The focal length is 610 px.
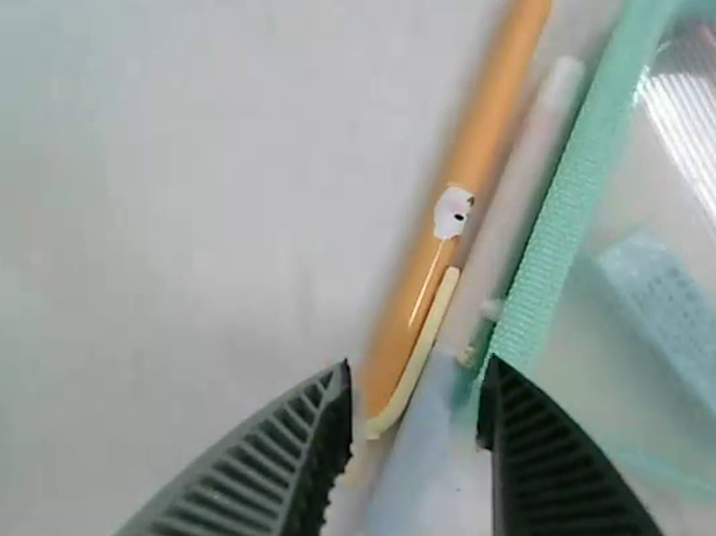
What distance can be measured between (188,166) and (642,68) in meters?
0.129

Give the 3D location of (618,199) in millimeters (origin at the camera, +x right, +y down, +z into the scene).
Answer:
(70, -18, 161)

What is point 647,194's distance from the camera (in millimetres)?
161

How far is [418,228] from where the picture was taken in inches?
6.69

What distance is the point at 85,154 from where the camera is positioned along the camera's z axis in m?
0.192

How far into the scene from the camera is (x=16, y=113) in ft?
0.651

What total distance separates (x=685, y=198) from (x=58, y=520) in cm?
19.4

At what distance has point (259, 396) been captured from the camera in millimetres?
171

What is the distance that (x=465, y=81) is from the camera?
6.87 inches

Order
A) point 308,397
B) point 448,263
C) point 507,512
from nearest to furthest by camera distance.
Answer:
point 507,512
point 308,397
point 448,263

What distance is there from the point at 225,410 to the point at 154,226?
58 millimetres

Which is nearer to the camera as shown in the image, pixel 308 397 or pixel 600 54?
pixel 308 397

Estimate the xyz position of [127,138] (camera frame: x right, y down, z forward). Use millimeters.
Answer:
(-70, -40, 190)

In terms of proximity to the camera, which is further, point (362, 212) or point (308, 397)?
point (362, 212)

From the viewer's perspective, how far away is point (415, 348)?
6.26 inches

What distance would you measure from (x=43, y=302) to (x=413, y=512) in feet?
0.405

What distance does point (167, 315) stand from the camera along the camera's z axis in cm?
17.9
